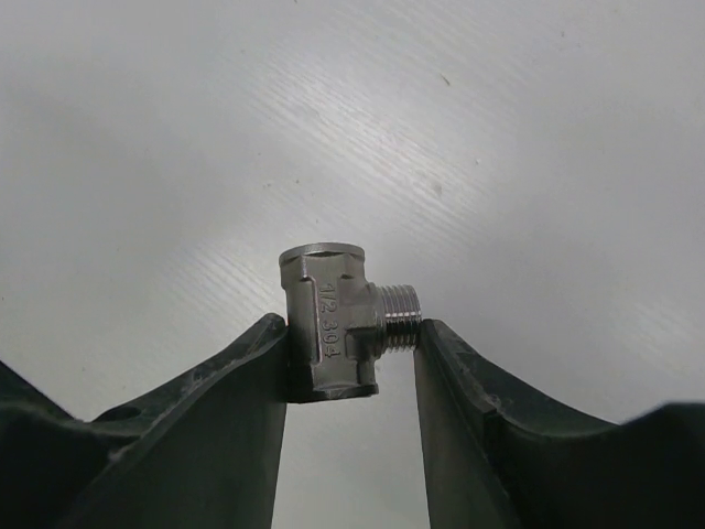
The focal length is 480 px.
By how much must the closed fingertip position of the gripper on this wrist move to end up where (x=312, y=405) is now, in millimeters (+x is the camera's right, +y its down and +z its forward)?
(-24, 65, 130)

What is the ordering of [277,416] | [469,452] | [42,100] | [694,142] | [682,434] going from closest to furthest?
[682,434] → [469,452] → [277,416] → [694,142] → [42,100]

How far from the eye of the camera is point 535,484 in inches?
1.99

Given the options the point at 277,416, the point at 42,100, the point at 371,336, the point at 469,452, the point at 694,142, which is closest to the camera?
the point at 469,452

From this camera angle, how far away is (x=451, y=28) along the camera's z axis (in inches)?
10.36

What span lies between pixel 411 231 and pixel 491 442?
215 mm

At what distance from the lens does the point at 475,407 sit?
74 millimetres

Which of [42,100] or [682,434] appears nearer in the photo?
[682,434]

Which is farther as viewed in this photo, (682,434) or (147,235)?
(147,235)

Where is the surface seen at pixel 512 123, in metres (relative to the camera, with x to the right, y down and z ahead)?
(0.089, -0.078, 0.261)

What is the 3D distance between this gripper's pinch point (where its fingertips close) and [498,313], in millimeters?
142

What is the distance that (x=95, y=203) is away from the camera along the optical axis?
29.2 centimetres

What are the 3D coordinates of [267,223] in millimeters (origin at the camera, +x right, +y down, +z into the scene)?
(-50, -24, 279)

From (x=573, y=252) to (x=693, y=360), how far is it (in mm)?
89

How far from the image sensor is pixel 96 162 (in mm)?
291

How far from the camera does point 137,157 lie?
0.942 feet

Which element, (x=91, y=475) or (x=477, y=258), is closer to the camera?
(x=91, y=475)

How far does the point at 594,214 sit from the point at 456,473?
0.23m

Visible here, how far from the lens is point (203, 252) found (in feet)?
0.93

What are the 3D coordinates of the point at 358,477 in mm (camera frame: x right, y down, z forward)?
(4, 125, 279)

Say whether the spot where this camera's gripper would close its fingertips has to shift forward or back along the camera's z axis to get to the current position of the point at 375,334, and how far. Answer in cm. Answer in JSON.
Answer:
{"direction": "back", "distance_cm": 2.1}

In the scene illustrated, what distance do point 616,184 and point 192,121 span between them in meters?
0.24

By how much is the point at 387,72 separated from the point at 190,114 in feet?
0.39

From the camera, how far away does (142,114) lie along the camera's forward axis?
28.6 cm

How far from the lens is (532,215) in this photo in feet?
0.86

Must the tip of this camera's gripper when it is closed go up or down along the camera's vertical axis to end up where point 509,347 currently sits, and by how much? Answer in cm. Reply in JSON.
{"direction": "down", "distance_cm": 2.9}

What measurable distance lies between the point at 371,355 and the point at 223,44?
228mm
